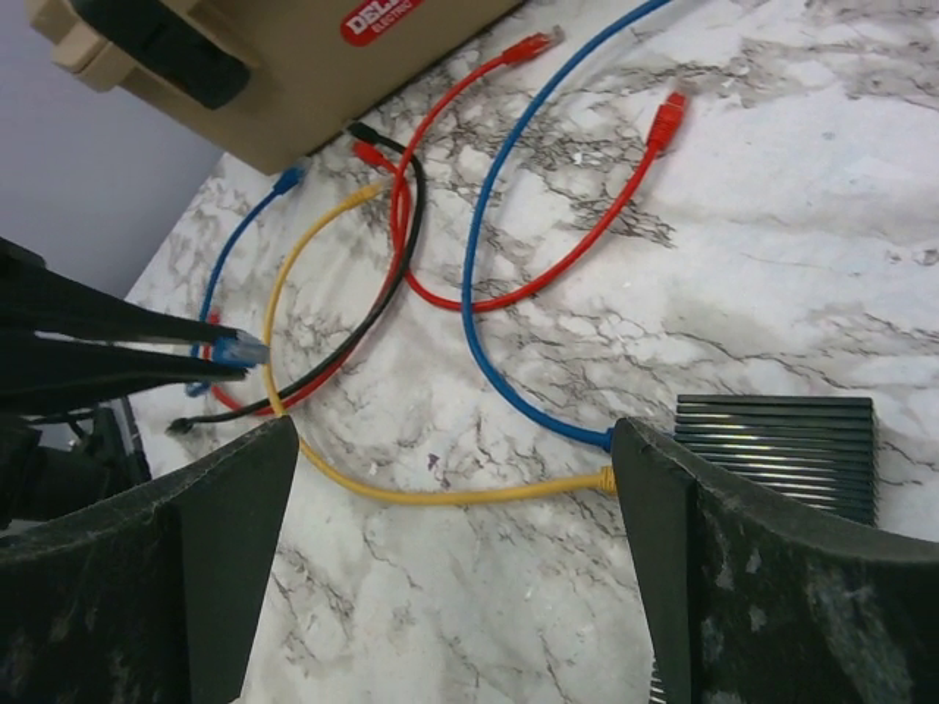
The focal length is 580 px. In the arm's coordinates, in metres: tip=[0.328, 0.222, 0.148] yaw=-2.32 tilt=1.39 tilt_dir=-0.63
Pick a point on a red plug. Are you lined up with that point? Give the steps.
Red plug: at (539, 43)
Spot straight below the gripper: (634, 520)
Offset right in the image ≈ -0.012 m
Offset up in the image ≈ 0.314 m
Image right, in the arm's axes = (cos(yaw), sin(yaw)) = (cos(-2.32), sin(-2.32)) = (-0.681, -0.732)
Image up, in the arm's axes = (-sin(yaw), cos(yaw)) = (0.732, -0.681)
Move = offset right × image right + offset up × image up = -0.012 × (-0.681, -0.732) + 0.314 × (0.732, -0.681) = (0.238, -0.205) m
Goal = tip + move = (0.328, 0.222) + (0.238, -0.205) = (0.566, 0.017) m
Distance to move = √(0.238² + (-0.205)²) = 0.314 m
Lined up (within 0.02 m)? 0.314 ≥ 0.02, so no
